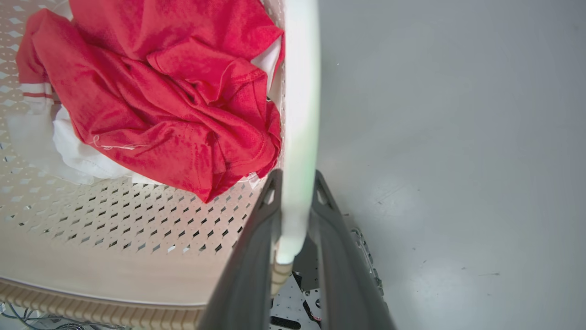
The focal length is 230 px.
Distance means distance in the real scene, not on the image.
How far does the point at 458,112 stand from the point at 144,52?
0.47 m

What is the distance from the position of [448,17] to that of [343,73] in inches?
7.36

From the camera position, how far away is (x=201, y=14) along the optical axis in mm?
164

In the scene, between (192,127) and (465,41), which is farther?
(465,41)

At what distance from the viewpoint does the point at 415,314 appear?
0.51 m

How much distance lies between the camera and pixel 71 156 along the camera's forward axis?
0.21 metres

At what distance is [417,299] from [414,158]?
0.33 metres

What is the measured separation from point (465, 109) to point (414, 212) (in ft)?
0.70

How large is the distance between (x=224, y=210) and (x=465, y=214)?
1.537 feet

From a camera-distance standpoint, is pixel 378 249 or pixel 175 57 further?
pixel 378 249

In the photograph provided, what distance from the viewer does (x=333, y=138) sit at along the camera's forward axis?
443 mm

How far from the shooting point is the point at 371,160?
0.44 meters

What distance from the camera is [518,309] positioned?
0.46 meters

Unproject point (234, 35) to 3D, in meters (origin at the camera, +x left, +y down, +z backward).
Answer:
(0.044, -0.098, -0.175)

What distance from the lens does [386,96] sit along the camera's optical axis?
405 millimetres

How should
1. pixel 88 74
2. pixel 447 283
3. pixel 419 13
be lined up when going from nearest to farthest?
pixel 88 74 < pixel 419 13 < pixel 447 283

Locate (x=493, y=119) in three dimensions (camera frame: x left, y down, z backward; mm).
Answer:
(-359, -74, -387)

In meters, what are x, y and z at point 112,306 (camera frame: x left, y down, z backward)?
(0.106, 0.086, -0.129)

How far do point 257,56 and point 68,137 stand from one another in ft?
0.62

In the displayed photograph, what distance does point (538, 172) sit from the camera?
0.39 meters

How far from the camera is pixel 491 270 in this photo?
45.5 cm

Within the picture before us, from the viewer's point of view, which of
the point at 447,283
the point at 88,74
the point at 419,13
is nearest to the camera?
the point at 88,74

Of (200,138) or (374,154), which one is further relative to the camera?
(374,154)
